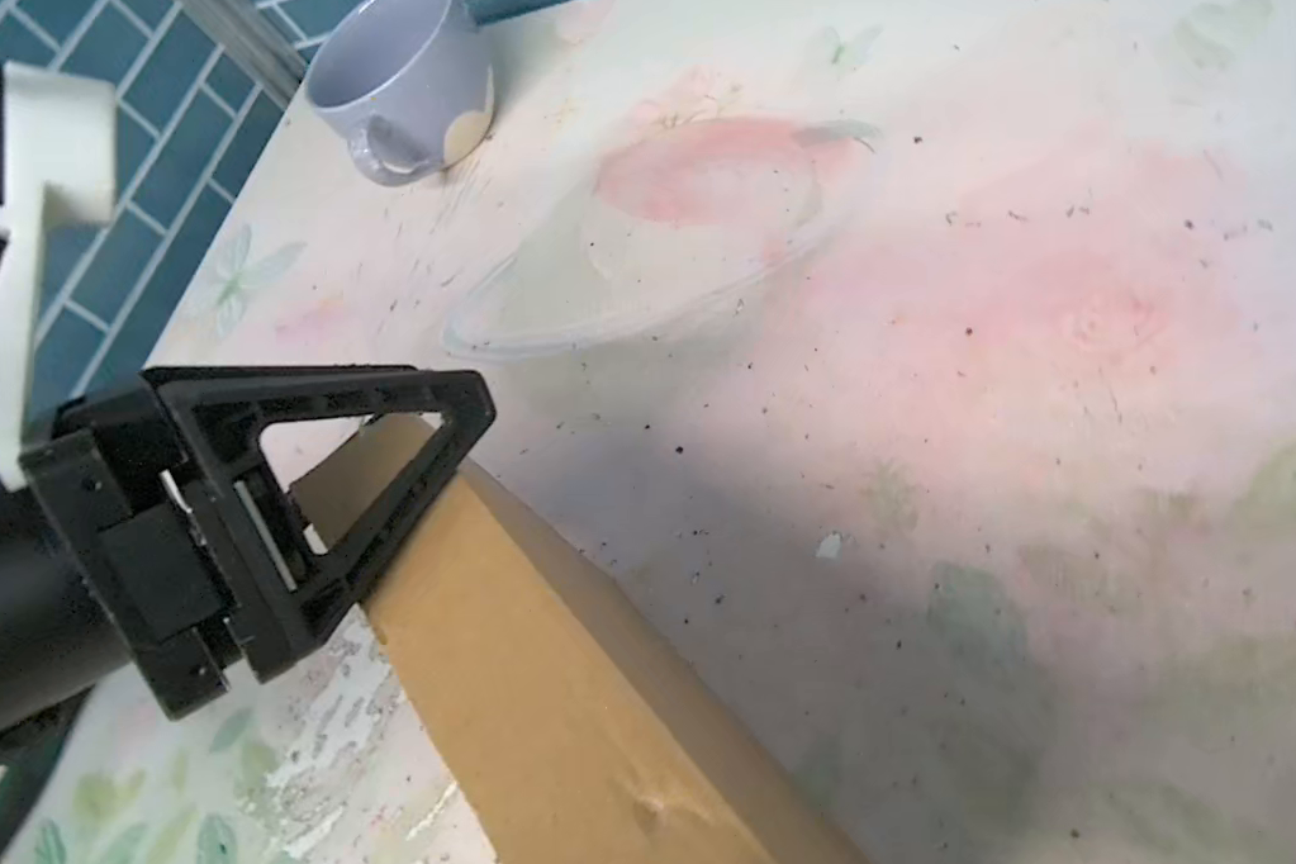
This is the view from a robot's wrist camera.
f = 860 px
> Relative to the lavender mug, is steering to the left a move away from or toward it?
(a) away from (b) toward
b
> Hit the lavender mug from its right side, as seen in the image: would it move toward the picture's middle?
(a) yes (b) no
b
